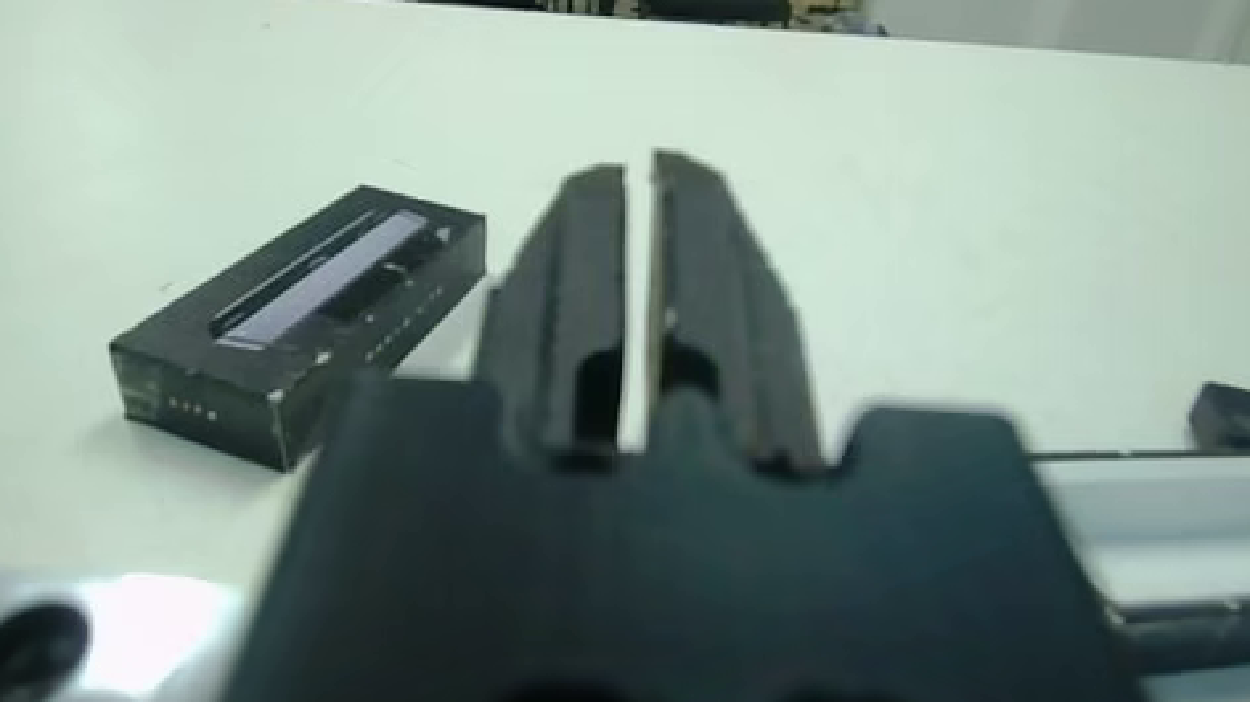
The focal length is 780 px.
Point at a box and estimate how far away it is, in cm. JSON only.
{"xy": [234, 369], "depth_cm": 19.9}
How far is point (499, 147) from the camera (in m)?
0.403
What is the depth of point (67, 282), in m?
0.265
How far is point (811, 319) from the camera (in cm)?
28.7
